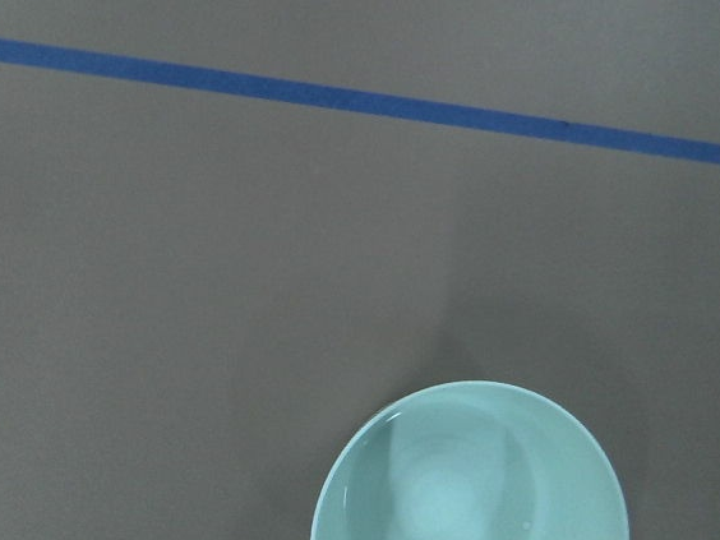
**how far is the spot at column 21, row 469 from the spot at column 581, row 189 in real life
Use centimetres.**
~27.5 centimetres

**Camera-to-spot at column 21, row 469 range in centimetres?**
~24.3 centimetres

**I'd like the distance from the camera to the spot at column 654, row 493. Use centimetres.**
~28.0 centimetres

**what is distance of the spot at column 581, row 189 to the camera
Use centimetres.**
~28.0 centimetres

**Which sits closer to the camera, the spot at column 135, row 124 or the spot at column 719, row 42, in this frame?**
the spot at column 135, row 124

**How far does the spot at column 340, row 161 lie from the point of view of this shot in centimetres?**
~26.5 centimetres

